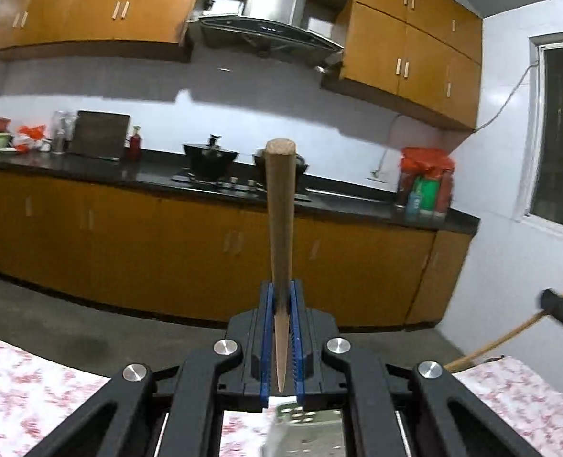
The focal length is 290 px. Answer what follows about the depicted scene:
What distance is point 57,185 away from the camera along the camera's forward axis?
115.8 centimetres

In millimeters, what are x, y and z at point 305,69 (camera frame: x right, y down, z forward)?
(160, -1069, 1772)

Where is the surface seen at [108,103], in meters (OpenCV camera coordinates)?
(-1.153, -0.813, 1.584)

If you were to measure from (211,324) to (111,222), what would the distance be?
772 millimetres

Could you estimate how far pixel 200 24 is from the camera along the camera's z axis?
4.002 feet

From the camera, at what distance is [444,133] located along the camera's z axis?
2.07 metres

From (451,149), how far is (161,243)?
7.034 feet

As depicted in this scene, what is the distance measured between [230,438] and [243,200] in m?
1.12

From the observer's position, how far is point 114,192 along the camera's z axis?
4.055ft

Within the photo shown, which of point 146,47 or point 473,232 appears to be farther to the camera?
point 473,232

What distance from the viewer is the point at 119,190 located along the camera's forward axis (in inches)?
48.73

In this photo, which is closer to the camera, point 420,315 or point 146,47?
point 146,47

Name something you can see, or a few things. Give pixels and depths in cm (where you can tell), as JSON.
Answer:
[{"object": "wooden chopstick", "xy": [279, 239]}, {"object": "pale green perforated utensil holder", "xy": [307, 444], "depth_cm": 26.1}]

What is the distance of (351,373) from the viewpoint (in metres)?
0.07

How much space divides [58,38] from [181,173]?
119.7cm

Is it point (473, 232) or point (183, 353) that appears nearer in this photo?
point (183, 353)

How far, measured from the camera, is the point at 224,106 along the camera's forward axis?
174.7 centimetres

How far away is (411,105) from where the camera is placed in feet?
5.52
